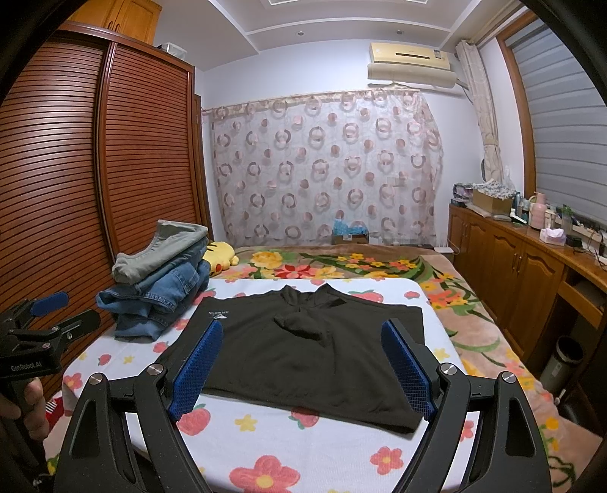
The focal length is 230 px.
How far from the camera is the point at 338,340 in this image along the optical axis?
13.14 inches

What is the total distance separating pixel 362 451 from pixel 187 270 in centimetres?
44.7

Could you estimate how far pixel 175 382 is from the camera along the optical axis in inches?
2.53

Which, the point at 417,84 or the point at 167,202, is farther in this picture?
the point at 417,84

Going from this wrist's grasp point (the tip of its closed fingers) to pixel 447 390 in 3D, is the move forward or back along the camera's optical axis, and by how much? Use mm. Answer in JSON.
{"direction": "back", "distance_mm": 71}

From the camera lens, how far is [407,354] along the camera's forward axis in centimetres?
8.2

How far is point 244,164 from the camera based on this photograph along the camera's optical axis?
7.053 ft

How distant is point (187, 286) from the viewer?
0.446m

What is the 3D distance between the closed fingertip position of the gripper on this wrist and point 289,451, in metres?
0.175

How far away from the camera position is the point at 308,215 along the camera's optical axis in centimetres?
223.4

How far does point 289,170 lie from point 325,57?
4.176ft

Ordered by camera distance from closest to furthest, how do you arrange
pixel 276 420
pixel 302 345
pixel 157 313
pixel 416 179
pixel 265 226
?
pixel 276 420 < pixel 302 345 < pixel 157 313 < pixel 416 179 < pixel 265 226

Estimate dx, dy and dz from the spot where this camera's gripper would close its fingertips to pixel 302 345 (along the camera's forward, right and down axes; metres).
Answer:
(0.211, 0.001, 0.096)

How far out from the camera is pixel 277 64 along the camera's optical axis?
176.9 cm

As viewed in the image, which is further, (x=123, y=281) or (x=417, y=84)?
(x=417, y=84)

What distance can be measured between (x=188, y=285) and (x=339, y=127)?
2.016m

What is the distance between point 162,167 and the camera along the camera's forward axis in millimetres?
1018

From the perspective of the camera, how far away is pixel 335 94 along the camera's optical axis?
1.786 meters

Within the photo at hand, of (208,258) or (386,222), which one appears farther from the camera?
(386,222)

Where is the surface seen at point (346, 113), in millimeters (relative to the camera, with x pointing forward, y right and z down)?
(1840, 415, -1344)

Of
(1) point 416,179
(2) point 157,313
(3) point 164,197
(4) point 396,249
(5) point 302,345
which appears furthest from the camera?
(1) point 416,179

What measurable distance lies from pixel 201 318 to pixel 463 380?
0.457 m

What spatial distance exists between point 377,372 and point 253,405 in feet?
0.535

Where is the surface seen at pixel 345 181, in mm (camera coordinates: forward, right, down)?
(2075, 410, -713)

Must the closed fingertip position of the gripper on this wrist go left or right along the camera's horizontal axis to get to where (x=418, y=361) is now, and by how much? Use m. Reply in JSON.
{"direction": "right", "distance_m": 0.044}

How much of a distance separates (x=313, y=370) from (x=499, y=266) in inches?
61.44

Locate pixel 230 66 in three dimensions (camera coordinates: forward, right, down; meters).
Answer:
(1.842, -0.783, -2.114)
